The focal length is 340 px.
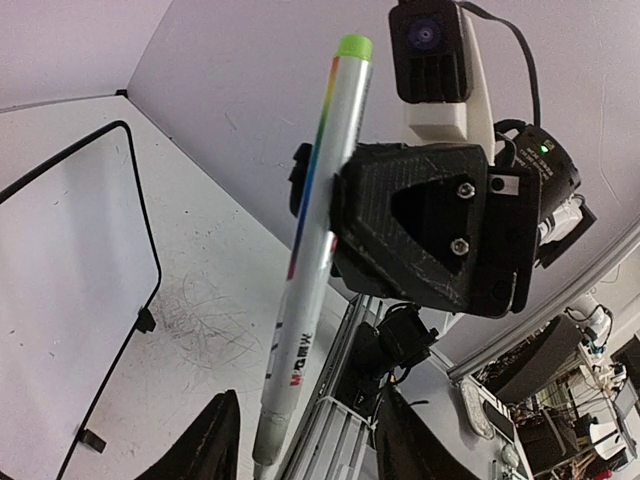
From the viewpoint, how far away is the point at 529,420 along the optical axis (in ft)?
6.503

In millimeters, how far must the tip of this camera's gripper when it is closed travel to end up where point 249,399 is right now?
351

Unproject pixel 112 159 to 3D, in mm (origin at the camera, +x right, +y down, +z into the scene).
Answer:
(-184, -69, 275)

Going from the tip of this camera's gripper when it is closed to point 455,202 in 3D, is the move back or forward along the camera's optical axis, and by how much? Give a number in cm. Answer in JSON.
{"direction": "forward", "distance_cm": 2.4}

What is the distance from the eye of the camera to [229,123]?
2.195 feet

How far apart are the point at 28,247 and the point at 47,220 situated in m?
0.027

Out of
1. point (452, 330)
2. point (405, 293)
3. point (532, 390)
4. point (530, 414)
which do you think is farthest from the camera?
point (530, 414)

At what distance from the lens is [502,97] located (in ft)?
1.616

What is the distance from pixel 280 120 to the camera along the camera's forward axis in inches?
25.09

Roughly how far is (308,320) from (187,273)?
44.4cm

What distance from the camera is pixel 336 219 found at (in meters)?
0.074

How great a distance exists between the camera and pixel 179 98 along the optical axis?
68.2cm

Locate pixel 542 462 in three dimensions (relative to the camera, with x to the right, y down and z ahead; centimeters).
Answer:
(152.5, 150.9, 152.9)

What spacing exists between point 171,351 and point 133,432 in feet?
0.383

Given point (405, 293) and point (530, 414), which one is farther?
point (530, 414)

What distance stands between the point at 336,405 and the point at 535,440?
198.4cm

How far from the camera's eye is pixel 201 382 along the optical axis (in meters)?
0.370

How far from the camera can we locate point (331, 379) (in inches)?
19.53

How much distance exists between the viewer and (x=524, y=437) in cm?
153.3

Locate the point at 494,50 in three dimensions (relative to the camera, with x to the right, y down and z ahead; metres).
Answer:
(0.314, -0.314, 0.468)

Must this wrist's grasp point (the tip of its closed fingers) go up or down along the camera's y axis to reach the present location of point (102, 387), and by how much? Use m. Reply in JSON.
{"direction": "down", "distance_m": 0.098}

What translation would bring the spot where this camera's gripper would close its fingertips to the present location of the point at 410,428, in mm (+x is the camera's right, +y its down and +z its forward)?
(23, -6, -24)

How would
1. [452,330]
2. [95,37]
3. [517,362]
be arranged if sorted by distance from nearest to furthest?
[95,37]
[452,330]
[517,362]

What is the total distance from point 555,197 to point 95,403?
409mm

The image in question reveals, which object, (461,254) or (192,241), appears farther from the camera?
(192,241)

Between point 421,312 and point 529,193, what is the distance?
375 millimetres
